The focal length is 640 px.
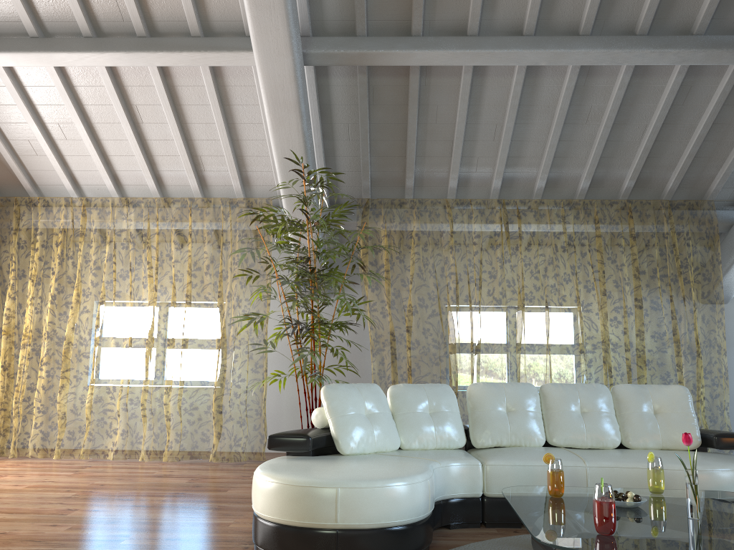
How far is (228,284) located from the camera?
12.4m

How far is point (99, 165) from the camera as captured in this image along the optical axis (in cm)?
613

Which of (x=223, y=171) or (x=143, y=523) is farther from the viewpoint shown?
(x=223, y=171)

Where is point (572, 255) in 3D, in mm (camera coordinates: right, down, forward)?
(3788, -364, 11726)

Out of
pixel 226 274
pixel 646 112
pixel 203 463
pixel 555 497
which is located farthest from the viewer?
pixel 226 274

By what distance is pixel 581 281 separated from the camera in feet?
38.1

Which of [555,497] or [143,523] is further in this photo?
[143,523]

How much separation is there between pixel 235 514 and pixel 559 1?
4.20m

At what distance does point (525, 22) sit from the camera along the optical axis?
4.78 m

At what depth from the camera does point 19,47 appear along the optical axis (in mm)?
4905

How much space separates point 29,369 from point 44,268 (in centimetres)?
239

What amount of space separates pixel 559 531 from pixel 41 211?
15.3m

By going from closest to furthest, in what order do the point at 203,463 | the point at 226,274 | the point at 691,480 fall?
the point at 691,480, the point at 203,463, the point at 226,274

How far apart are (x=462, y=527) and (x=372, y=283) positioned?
930 centimetres

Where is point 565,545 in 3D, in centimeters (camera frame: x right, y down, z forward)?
(63, 87, 204)

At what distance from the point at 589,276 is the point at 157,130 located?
827 cm

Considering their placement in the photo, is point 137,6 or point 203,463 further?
point 203,463

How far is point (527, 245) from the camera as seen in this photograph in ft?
38.3

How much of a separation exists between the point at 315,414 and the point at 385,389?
8.36 m

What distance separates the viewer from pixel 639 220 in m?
11.4

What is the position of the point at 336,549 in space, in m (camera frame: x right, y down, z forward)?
(-0.13, 1.20, 2.77)

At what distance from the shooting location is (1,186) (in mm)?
6510

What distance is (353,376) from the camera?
691 centimetres
